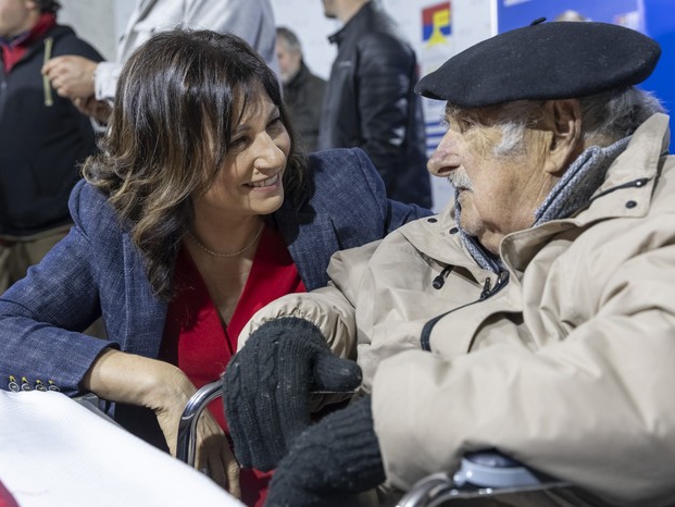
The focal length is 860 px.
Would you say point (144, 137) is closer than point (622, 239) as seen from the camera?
No

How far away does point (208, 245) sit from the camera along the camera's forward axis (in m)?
2.00

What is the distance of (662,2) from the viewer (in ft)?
8.90

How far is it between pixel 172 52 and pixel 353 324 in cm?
68

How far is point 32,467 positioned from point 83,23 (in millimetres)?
6526

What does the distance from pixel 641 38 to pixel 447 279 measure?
1.81 feet

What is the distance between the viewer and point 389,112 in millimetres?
3586

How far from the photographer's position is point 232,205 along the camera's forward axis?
1882mm

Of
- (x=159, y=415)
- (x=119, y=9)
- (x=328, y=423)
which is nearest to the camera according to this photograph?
(x=328, y=423)

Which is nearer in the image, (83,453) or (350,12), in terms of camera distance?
(83,453)

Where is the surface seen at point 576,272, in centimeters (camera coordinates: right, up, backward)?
(34, -3, -124)

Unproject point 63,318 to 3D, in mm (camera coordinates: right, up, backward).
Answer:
(-584, -138, -1849)

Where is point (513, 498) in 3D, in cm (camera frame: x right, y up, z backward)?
(26, -36, -127)

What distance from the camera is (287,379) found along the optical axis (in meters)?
1.25

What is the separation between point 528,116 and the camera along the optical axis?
144 centimetres

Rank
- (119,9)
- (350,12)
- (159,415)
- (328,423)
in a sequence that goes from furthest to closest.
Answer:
(119,9) → (350,12) → (159,415) → (328,423)

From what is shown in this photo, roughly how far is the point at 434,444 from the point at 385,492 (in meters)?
0.51

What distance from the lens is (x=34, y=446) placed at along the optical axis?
127cm

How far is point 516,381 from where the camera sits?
1002 mm

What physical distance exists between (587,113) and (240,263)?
2.97 feet

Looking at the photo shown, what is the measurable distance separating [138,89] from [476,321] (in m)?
0.90

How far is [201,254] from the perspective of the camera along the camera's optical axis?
199 centimetres

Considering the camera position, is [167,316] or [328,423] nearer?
[328,423]
